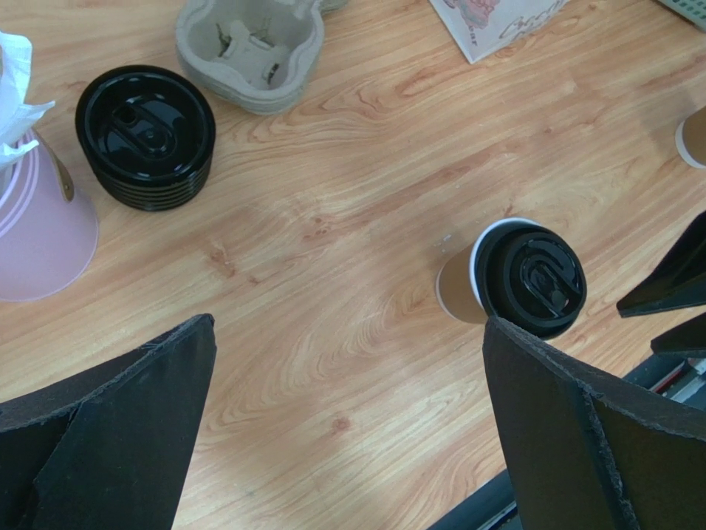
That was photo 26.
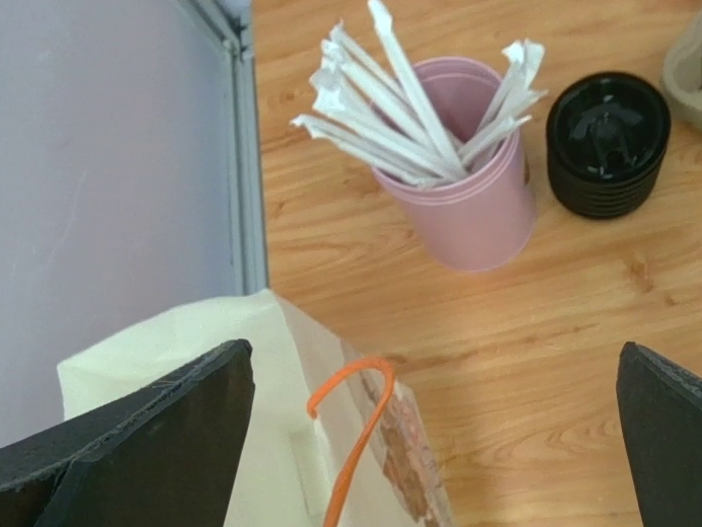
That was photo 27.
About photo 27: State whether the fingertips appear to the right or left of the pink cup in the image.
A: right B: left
B
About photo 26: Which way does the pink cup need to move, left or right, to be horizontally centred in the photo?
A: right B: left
A
